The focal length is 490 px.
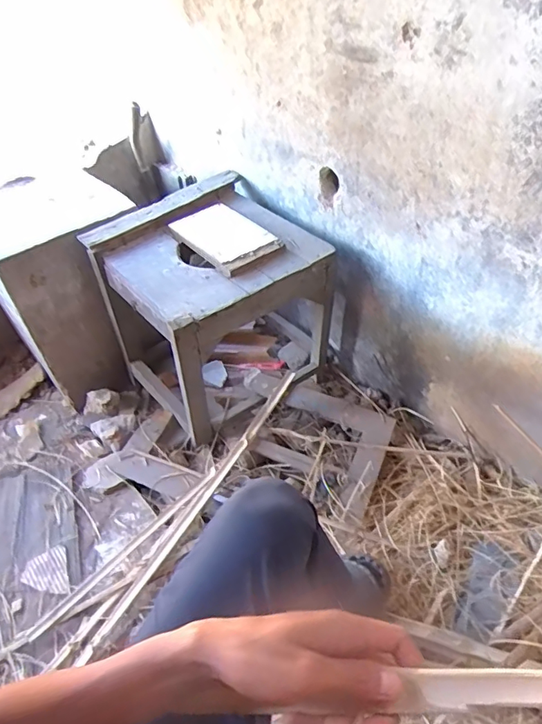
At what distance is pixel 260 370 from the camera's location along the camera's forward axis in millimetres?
1407

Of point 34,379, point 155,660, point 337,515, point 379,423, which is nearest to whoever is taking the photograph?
point 155,660

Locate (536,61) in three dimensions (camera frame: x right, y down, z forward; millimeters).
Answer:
(363, -410, 676)

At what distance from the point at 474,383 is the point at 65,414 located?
1020 millimetres

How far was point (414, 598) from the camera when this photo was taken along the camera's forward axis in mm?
930

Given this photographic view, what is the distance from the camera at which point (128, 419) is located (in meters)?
1.275

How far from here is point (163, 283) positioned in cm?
107.2

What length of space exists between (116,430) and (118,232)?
47.6cm

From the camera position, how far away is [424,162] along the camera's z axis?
0.886 metres

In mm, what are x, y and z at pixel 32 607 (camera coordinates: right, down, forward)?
(-470, 483, 974)

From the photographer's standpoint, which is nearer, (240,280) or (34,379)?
(240,280)

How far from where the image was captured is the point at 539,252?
0.811 m

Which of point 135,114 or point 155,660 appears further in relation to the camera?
point 135,114

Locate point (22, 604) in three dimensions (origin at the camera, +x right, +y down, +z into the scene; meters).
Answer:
(-0.494, 0.482, 0.984)

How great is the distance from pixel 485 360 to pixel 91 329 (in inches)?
36.78

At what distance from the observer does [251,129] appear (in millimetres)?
1159

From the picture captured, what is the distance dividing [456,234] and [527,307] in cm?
18.2

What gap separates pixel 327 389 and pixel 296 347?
16.7cm

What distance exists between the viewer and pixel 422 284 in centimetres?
103.1

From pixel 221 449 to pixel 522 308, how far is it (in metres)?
0.760

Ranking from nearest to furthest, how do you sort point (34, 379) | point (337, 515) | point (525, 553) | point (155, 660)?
point (155, 660), point (525, 553), point (337, 515), point (34, 379)

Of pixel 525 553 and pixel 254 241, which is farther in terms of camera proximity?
pixel 254 241

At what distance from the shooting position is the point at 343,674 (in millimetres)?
325
